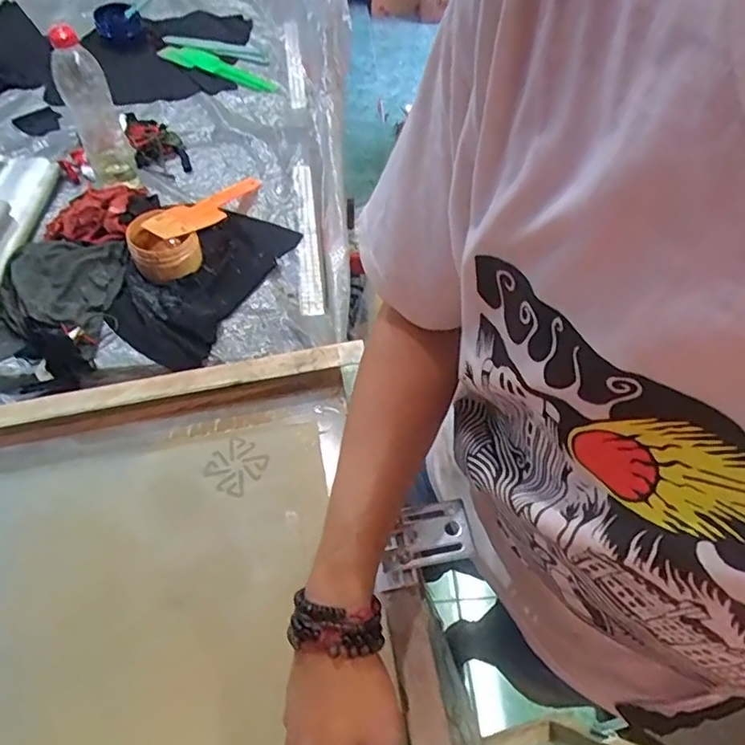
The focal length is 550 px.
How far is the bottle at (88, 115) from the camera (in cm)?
78.7
